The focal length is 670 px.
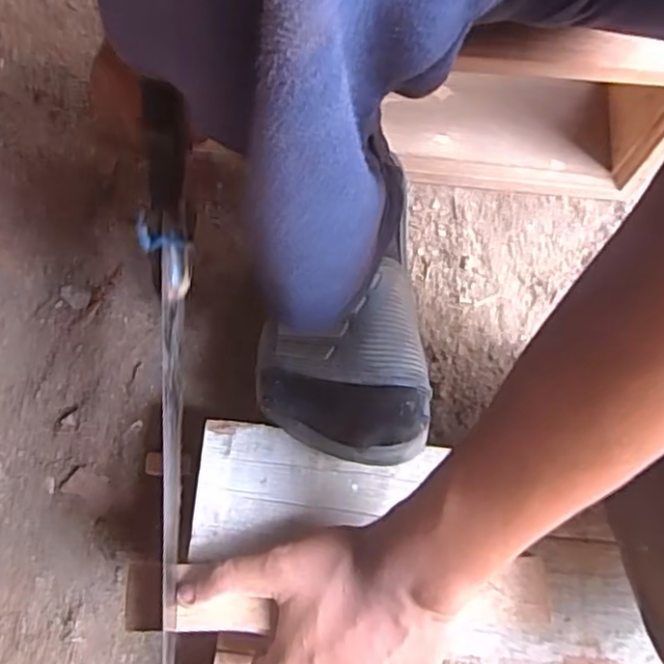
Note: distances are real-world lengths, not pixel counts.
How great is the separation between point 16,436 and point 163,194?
25.1 cm

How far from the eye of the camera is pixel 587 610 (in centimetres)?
38.8

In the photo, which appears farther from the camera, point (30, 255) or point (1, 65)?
point (1, 65)

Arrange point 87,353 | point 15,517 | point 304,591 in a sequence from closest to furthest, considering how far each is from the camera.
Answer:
point 304,591 → point 15,517 → point 87,353

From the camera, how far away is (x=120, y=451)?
479 mm

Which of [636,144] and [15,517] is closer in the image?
[15,517]

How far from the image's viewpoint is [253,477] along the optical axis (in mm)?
388

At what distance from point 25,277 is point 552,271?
0.436 metres

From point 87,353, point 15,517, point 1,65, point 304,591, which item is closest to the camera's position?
point 304,591

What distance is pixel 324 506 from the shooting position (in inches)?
15.23

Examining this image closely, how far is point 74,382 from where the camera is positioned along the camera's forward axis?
491mm

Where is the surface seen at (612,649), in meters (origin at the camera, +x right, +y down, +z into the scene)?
(0.144, 0.167, 0.383)

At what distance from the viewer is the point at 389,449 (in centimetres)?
38.2

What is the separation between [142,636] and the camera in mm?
445

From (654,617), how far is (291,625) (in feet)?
0.551

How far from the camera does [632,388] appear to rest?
22.0cm

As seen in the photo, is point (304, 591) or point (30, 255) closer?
point (304, 591)

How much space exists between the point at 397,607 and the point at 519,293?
31.5cm

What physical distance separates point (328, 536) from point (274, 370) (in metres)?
0.109

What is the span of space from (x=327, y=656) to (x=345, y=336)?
0.567 ft

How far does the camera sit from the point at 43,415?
0.481m

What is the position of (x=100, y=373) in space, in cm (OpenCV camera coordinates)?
(-18.1, 3.2, 49.6)

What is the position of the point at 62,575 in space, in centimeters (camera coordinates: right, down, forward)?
(-19.0, 17.0, 44.7)
